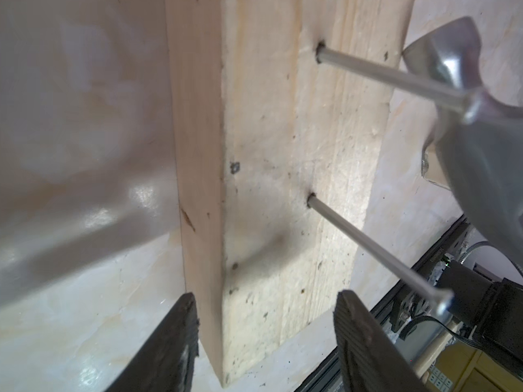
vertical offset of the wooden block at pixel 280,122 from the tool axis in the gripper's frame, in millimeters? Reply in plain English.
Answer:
In the gripper frame, the vertical correction needed to align with the wooden block at pixel 280,122 is 61 millimeters up.
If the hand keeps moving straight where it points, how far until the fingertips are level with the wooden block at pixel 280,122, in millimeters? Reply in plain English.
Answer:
The fingertips would draw level with the wooden block at pixel 280,122 after a forward move of 13 millimeters.
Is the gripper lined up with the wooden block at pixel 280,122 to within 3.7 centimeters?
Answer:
No
